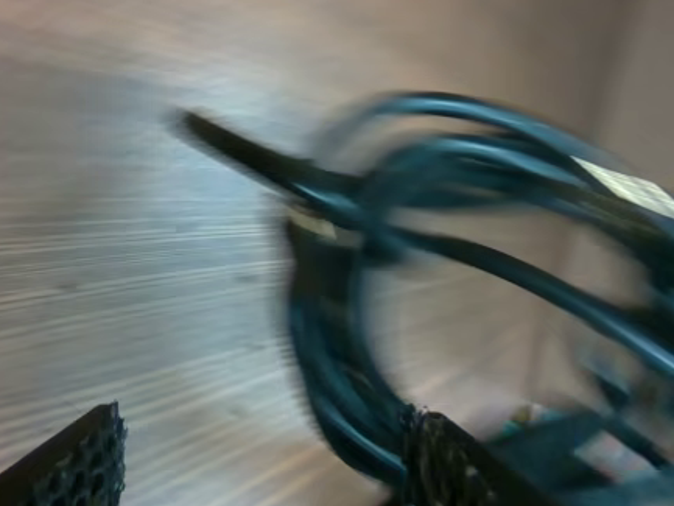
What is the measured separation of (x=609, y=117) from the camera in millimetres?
811

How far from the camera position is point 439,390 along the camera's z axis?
0.531 metres

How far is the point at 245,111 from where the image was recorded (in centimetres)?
22.3

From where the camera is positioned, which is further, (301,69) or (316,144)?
(316,144)

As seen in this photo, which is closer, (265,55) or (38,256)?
(38,256)

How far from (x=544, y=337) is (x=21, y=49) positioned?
34.29 inches

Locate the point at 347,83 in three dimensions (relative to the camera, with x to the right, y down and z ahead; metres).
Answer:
(0.005, -0.093, 0.278)

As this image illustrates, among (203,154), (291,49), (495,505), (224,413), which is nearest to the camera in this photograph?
(495,505)

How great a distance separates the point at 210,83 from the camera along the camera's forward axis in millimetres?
204

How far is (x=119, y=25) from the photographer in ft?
0.545

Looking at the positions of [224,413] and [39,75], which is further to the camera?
[224,413]

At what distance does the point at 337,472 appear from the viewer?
0.393m

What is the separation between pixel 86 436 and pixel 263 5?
19.7 centimetres

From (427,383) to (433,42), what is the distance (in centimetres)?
30.8

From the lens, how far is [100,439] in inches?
3.08

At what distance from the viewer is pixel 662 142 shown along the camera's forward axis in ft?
2.563

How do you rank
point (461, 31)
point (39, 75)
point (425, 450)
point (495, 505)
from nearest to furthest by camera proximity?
point (495, 505) → point (425, 450) → point (39, 75) → point (461, 31)

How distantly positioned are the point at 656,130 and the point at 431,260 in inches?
21.73

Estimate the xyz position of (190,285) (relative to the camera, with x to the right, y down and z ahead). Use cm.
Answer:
(-6.6, 1.5, 22.3)

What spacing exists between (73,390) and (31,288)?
1.89 inches

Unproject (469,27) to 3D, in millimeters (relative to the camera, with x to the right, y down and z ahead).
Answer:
(94, -163, 377)

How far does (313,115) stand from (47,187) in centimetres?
14.1

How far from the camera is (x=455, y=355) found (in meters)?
0.542
